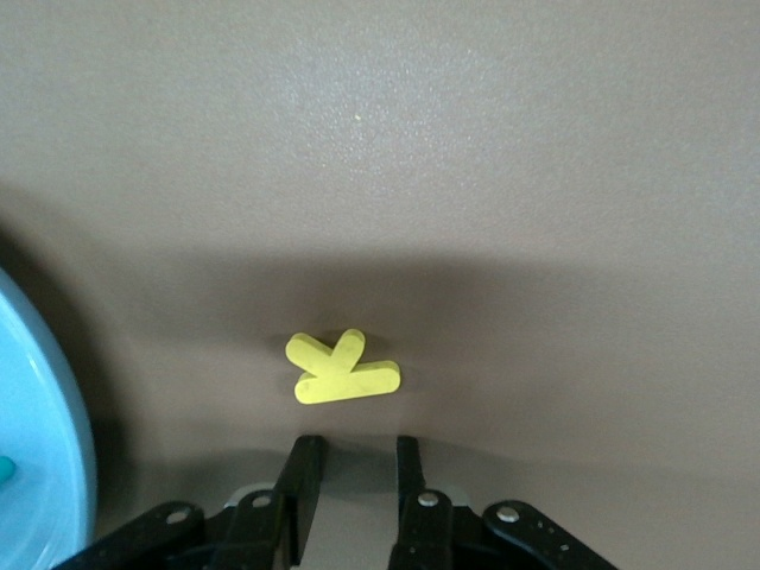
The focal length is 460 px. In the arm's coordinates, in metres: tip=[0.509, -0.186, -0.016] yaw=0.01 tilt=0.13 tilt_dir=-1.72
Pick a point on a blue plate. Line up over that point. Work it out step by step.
Blue plate: pixel (45, 438)
Where the gripper would land: (354, 464)
Error right in the image ≈ -0.100 m
Error up in the image ≈ 0.017 m
Image right, in the arm's axes = (cos(yaw), sin(yaw)) = (cos(0.01), sin(0.01)) = (1.000, 0.010)
Image up, in the arm's axes = (-sin(yaw), cos(yaw)) = (-0.010, 1.000)
Move = error right × image right + error up × image up = -0.100 × (1.000, 0.010) + 0.017 × (-0.010, 1.000) = (-0.100, 0.016) m
Target = tip + move = (0.509, -0.186) + (-0.100, 0.016) = (0.409, -0.170) m
Length of the move = √((-0.100)² + 0.016²) = 0.101 m
Already lined up (within 0.02 m)? 0.101 ≥ 0.02, so no
